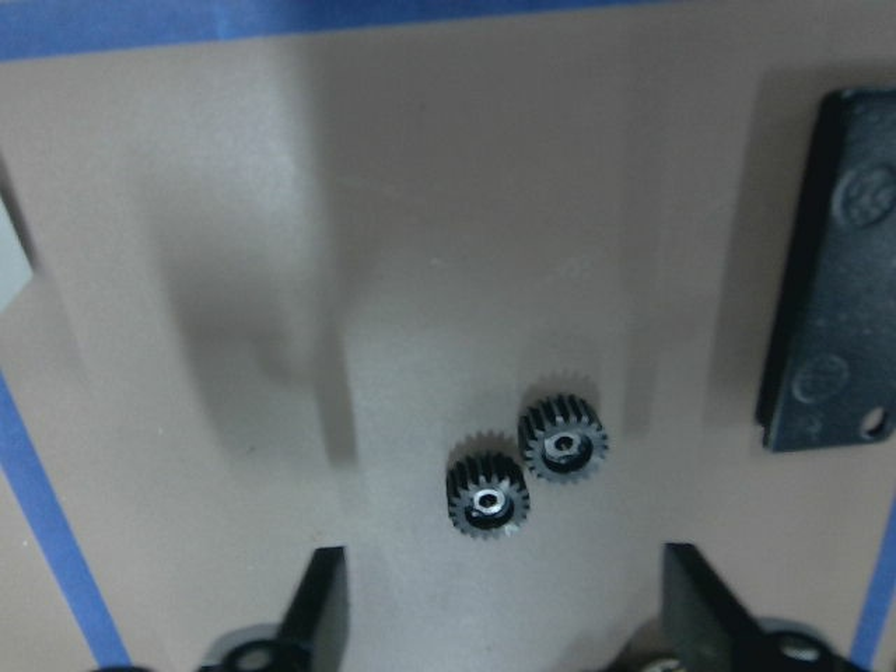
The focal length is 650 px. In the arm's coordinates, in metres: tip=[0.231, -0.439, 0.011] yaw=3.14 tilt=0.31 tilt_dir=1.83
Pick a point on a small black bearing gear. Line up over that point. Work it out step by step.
Small black bearing gear: at (486, 486)
Where the gripper would land: (494, 533)
Offset right in the picture ~ -0.002 m
Offset up in the picture ~ 0.015 m
Picture right, in the arm's axes = (cos(yaw), sin(yaw)) = (cos(3.14), sin(3.14)) = (-1.000, 0.002)
Picture up, in the arm's axes = (-sin(yaw), cos(yaw)) = (-0.002, -1.000)
Move = offset right * picture right + offset up * picture up = -0.002 * (-1.000, 0.002) + 0.015 * (-0.002, -1.000) = (0.002, -0.015) m
Goal = tip + move = (0.231, -0.439) + (0.002, -0.015) = (0.233, -0.454) m
Length of the move = sqrt(0.002**2 + (-0.015)**2) = 0.015 m
Already lined up (within 0.02 m)? 0.015 < 0.02, so yes
